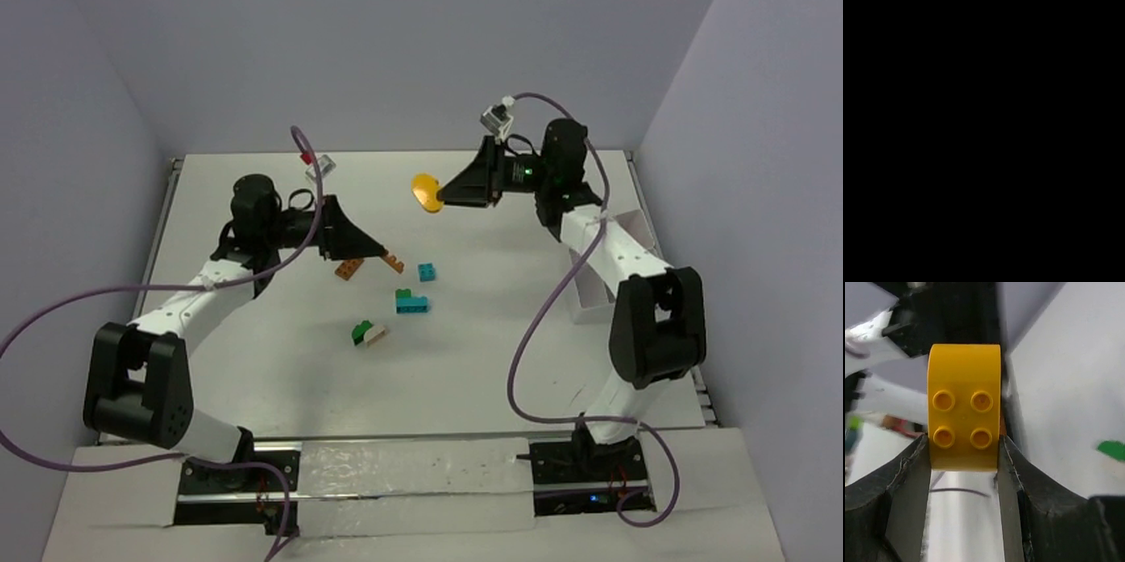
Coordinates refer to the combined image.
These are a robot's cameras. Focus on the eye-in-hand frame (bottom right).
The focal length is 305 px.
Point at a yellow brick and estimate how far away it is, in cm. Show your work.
Pixel: (963, 396)
Endpoints: (963, 345), (963, 470)
Size in the image = 470 - 345 = 125 px
Actual size ≈ 5.7 cm
Depth = focal length * actual size / size in the image = 305 * 5.7 / 125 = 13.9 cm
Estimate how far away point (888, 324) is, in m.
0.407
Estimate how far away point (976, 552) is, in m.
0.679
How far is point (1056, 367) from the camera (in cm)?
63.2
